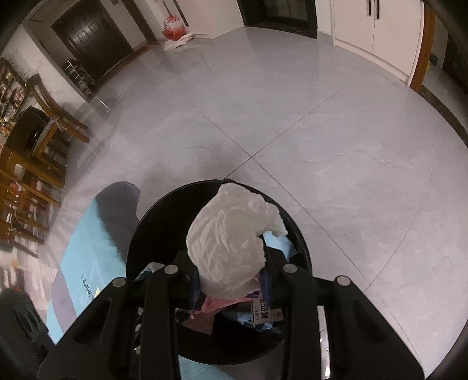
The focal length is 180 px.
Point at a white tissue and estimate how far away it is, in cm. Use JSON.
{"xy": [225, 245], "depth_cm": 9.3}
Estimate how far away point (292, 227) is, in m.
0.182
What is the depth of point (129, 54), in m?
2.607
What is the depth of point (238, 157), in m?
0.667
